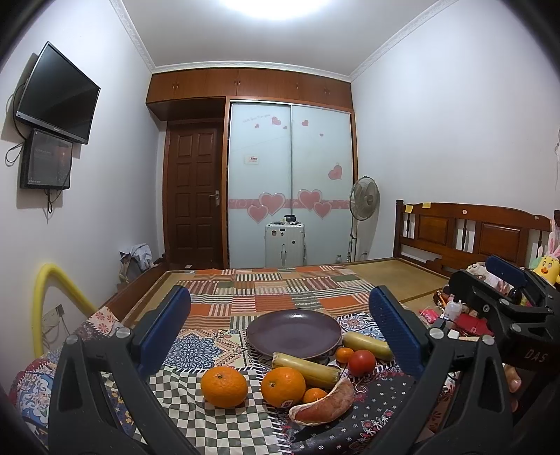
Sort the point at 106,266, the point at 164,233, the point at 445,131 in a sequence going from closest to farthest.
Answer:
1. the point at 445,131
2. the point at 106,266
3. the point at 164,233

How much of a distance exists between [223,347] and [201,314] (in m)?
0.530

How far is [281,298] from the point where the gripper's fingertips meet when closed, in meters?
0.961

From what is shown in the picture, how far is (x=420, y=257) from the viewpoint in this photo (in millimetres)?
1459

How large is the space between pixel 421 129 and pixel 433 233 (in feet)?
2.767

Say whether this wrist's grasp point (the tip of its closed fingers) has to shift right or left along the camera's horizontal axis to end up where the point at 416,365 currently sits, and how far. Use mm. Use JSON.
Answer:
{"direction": "right", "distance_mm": 53}

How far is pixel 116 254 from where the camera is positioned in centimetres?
153.3

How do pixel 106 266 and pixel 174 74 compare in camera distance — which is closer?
pixel 106 266

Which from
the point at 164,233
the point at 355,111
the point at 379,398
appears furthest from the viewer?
the point at 164,233

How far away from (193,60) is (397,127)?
2.391m

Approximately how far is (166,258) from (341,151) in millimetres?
2724

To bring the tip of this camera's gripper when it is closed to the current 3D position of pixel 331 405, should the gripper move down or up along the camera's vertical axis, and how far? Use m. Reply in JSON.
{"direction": "down", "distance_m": 0.191}

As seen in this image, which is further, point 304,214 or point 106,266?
point 304,214

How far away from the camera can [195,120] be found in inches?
103.16

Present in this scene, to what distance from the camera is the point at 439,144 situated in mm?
1188

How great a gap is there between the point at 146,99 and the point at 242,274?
2.339 meters

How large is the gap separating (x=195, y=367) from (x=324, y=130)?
2.564 m

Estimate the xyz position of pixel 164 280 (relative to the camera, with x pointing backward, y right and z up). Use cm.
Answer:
(-118.5, -73.2, -34.2)

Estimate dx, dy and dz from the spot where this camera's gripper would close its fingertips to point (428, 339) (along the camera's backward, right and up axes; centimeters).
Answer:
(6.9, 5.9, -1.1)

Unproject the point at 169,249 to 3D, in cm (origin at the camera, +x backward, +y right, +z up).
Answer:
(-271.7, -156.2, -33.0)

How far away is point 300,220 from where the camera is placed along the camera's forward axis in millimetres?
2387

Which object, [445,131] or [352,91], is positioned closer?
[445,131]

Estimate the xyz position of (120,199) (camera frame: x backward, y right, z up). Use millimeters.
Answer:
(-1636, -1537, 250)

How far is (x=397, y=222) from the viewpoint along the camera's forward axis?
1.723 metres

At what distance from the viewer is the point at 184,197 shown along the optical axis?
2.697 m

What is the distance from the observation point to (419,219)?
1.467 m

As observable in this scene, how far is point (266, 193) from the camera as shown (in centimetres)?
231.0
